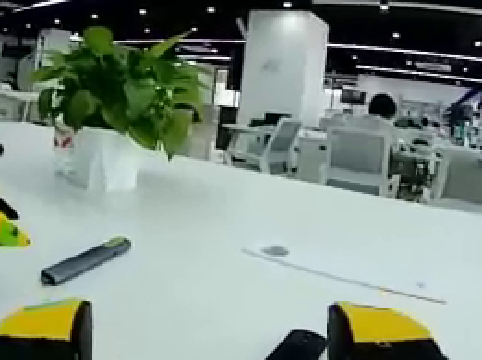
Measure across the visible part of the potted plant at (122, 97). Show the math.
Actual size ≈ 25.3 cm
Opposite edges: (90, 29), (147, 149)
Size in pixels = √((147 - 90)² + (149 - 29)²) = 133 px
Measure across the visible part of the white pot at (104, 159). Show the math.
Actual size ≈ 14.4 cm
Opposite edges: (71, 156), (139, 166)
Size in pixels = √((139 - 71)² + (166 - 156)²) = 69 px
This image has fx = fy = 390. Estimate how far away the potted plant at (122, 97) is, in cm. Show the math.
Distance = focal length × actual size / size in pixels = 390 × 25.3 / 133 = 74.2 cm
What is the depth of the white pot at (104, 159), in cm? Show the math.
Distance = focal length × actual size / size in pixels = 390 × 14.4 / 69 = 81.4 cm
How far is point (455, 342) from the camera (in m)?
0.28
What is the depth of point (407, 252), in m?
0.55
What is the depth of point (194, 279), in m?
0.42
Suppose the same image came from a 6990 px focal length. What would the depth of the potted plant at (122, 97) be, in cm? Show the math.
Distance = focal length × actual size / size in pixels = 6990 × 25.3 / 133 = 1329.7 cm
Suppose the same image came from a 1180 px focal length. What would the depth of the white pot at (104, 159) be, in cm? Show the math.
Distance = focal length × actual size / size in pixels = 1180 × 14.4 / 69 = 246.3 cm
